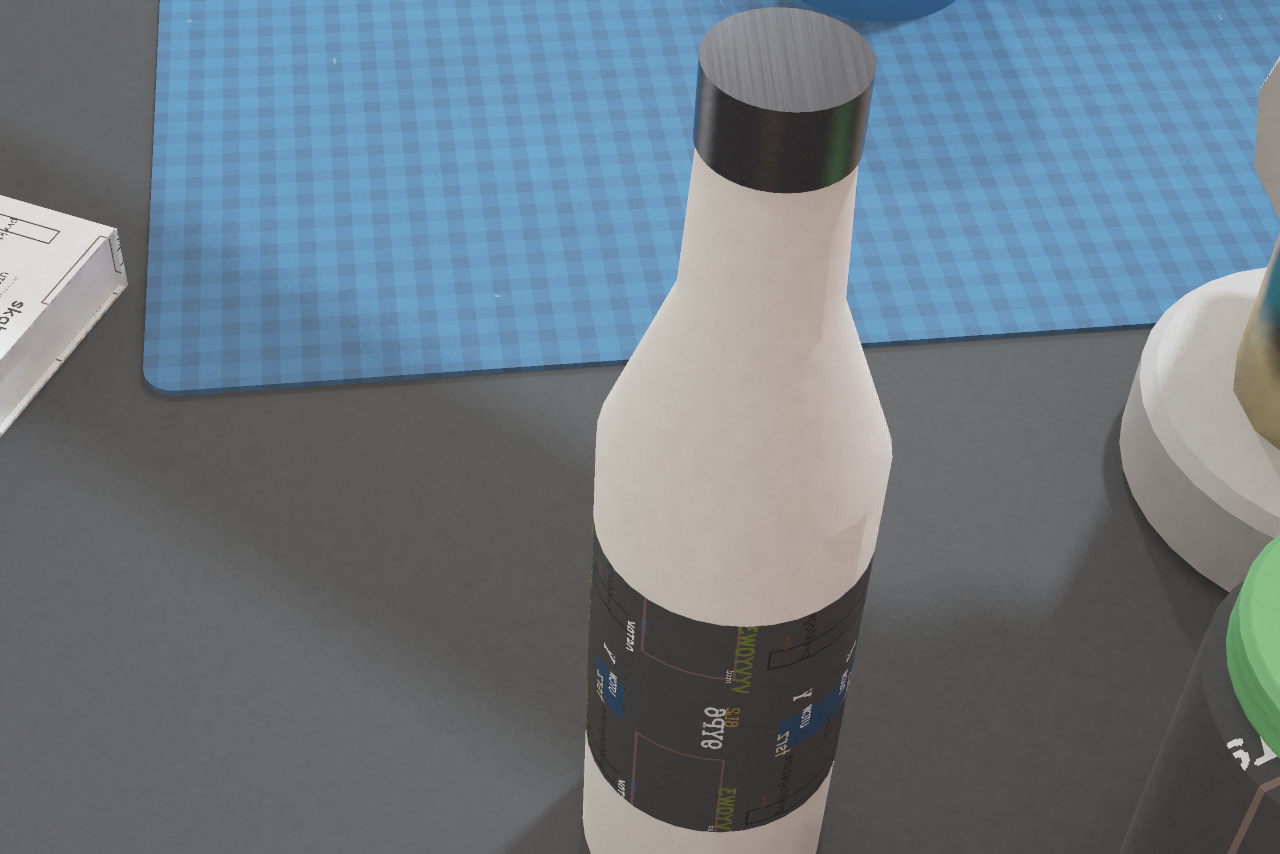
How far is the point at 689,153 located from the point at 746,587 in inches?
12.65

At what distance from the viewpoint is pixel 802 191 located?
33.6 cm

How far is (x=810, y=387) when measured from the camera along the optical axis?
0.37 metres

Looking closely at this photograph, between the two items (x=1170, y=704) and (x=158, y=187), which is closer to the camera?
(x=1170, y=704)

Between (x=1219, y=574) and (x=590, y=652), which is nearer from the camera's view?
(x=590, y=652)

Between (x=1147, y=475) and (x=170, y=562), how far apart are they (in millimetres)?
277

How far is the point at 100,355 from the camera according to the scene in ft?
1.99

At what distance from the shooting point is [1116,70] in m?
0.73

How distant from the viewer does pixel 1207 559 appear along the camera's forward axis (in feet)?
1.81

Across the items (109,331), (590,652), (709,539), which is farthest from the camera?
(109,331)

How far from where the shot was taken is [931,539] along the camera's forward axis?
568 millimetres

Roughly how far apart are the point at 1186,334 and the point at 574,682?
208mm

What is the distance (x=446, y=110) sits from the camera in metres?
0.69

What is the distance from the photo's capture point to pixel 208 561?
0.55 meters

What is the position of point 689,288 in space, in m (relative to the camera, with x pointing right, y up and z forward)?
(0.009, 0.025, 0.362)

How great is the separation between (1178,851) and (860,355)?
0.473 ft

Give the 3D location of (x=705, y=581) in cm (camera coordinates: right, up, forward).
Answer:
(1.3, -3.0, 38.8)

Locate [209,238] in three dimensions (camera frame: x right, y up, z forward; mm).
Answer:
(-140, 61, 642)

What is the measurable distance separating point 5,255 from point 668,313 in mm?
302

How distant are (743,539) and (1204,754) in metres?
0.12

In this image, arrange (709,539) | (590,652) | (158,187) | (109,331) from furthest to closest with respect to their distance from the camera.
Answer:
(158,187)
(109,331)
(590,652)
(709,539)

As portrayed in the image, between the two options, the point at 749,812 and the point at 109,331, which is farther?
the point at 109,331

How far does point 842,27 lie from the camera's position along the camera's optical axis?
1.118ft
